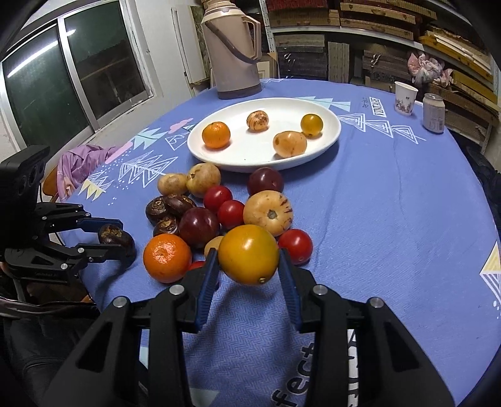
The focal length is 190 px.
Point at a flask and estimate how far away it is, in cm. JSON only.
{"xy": [233, 53], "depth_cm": 43.4}
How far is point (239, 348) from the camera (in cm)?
11.5
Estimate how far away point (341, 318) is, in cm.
5.7
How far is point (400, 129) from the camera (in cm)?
29.1
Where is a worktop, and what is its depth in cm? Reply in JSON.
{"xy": [391, 203], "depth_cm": 18.0}
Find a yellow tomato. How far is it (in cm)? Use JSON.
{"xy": [248, 254], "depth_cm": 10.3}
